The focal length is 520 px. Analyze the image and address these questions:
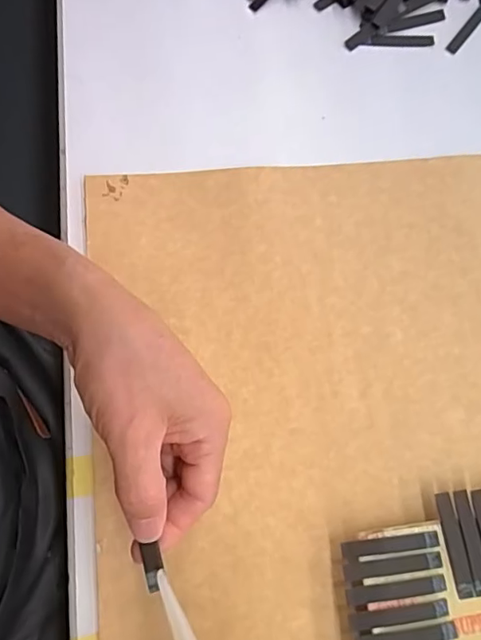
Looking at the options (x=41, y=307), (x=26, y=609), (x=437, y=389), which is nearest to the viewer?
(x=41, y=307)

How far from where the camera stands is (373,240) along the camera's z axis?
373mm

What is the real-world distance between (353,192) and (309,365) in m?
0.133

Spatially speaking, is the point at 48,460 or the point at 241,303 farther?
the point at 48,460

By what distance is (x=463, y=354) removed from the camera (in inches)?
14.10

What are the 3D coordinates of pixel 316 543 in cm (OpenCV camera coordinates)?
(4.8, 14.0, 33.0)

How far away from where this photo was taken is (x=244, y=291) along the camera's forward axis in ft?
1.180

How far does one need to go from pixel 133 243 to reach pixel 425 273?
0.680 feet

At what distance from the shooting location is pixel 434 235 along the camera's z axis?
37.4 cm

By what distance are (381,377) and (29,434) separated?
0.952 ft

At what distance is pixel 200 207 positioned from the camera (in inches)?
14.51

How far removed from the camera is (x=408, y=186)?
14.94 inches

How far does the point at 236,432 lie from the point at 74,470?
0.340ft

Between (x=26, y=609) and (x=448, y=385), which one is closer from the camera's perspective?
(x=448, y=385)

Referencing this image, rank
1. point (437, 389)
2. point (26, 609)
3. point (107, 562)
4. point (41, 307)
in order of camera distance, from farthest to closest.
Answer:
point (26, 609)
point (437, 389)
point (107, 562)
point (41, 307)

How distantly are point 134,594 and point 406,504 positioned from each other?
17.7 cm

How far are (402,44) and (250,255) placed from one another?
0.216m

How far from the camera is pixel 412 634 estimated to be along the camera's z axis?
304mm

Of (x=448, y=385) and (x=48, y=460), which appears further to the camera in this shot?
(x=48, y=460)

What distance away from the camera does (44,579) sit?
0.428 m

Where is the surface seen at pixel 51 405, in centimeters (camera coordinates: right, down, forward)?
(-17.0, 7.7, 47.0)

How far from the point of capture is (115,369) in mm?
232

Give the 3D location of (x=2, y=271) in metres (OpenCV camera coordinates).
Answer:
(-0.124, -0.025, 0.272)
